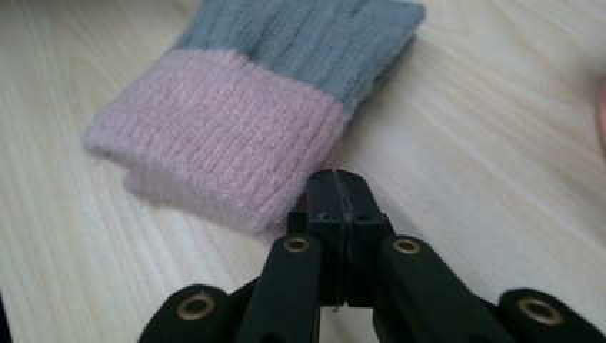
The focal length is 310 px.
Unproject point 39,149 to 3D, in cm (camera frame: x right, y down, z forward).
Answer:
(-13.2, -1.1, 15.4)

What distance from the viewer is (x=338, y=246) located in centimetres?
7.5

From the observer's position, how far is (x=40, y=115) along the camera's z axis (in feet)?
0.534

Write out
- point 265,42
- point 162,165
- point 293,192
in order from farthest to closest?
1. point 265,42
2. point 162,165
3. point 293,192

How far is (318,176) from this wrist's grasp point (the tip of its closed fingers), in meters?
0.017

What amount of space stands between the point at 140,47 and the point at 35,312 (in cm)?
13.5

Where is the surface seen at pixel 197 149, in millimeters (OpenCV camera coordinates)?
(-39, -8, 116)

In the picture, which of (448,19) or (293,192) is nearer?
(293,192)

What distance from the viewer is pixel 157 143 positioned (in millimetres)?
117

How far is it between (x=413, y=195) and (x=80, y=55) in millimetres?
194

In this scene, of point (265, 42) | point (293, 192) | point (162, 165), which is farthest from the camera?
point (265, 42)

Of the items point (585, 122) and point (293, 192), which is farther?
point (585, 122)

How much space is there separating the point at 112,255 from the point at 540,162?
0.177 metres

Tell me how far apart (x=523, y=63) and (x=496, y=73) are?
13 millimetres

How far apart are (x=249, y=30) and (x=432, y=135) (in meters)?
0.092

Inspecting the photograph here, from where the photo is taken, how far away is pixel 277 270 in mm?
62

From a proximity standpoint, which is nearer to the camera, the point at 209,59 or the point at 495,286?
the point at 495,286

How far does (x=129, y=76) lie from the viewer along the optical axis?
16.5cm

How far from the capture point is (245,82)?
12.8 centimetres

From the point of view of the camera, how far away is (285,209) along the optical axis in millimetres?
91

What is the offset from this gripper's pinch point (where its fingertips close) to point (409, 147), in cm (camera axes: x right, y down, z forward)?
(3.6, -1.6, 1.7)

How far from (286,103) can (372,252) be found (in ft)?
0.238

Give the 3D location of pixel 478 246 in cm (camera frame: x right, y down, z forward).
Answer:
(6.4, 2.7, 11.2)

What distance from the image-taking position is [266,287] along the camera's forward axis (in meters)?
0.057

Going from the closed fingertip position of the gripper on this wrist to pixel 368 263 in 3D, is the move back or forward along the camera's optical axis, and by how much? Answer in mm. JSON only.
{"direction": "back", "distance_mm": 38}

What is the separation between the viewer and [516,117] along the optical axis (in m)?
0.129

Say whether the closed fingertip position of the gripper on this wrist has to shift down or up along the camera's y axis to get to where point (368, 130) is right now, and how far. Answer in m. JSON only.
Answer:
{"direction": "up", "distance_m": 0.024}
